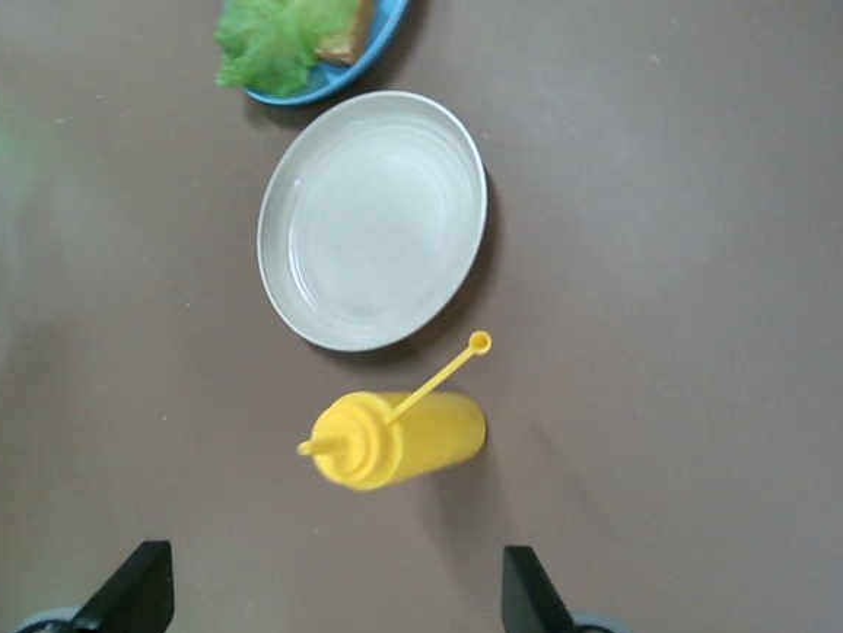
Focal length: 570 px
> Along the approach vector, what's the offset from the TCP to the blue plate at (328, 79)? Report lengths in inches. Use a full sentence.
The blue plate at (328, 79) lies ahead of the gripper tips, along the gripper axis, by 13.6 inches.
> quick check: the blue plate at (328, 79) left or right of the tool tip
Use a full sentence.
For alignment with the blue plate at (328, 79), the direction of travel is left.
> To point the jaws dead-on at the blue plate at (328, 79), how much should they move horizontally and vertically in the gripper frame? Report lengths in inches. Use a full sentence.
The sideways and vertical offset from the gripper's axis to the blue plate at (328, 79) is 1.1 inches left and 10.0 inches up.
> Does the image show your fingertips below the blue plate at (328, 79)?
Yes.
